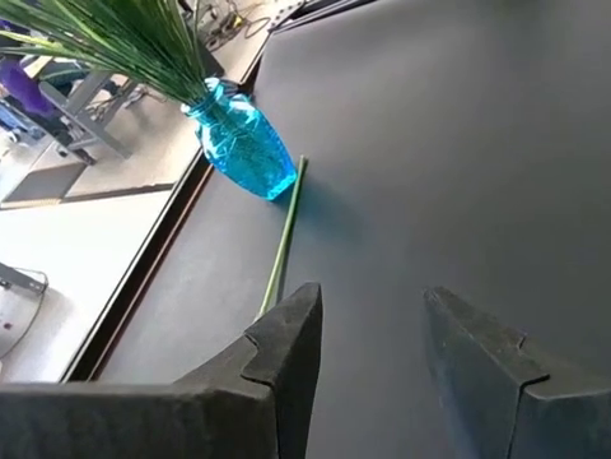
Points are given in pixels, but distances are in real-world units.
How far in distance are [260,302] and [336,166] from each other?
0.157m

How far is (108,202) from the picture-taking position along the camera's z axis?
10.488ft

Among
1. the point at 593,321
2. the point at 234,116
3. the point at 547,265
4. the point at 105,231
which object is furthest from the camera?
the point at 105,231

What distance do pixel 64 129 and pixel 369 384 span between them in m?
4.131

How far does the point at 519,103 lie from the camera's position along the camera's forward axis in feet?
1.098

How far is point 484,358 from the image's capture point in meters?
0.068

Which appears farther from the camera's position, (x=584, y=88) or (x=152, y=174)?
(x=152, y=174)

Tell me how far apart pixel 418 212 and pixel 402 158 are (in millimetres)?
68

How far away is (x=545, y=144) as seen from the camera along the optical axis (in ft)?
0.980

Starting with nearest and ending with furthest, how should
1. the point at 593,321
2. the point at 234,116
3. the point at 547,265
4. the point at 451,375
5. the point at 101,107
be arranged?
the point at 451,375, the point at 593,321, the point at 547,265, the point at 234,116, the point at 101,107

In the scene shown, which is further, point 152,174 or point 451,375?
point 152,174

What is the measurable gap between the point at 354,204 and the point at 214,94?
16.1 cm

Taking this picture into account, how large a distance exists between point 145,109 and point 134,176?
1043 mm

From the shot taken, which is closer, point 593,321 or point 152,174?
point 593,321

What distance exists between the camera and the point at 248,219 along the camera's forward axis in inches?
17.91

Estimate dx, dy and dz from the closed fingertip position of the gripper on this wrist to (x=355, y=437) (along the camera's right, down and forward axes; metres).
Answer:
(0.013, 0.111, 0.147)

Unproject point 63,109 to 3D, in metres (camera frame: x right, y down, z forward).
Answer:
(-1.803, -0.898, 3.222)

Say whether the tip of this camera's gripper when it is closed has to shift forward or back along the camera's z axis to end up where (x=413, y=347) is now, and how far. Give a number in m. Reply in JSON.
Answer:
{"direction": "forward", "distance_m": 0.159}

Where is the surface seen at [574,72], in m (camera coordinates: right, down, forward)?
(0.223, -0.130, 0.323)

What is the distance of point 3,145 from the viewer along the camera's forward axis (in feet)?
15.487

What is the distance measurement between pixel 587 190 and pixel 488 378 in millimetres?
254

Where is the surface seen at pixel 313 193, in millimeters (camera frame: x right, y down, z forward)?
(9, -36, 416)

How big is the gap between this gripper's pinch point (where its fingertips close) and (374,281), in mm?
210

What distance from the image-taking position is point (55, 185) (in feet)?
13.309

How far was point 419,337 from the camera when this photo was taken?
26.9 cm

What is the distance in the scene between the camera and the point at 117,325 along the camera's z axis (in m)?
0.478

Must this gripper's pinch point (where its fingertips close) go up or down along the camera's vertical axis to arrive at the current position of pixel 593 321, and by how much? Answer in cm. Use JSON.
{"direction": "down", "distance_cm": 3.2}
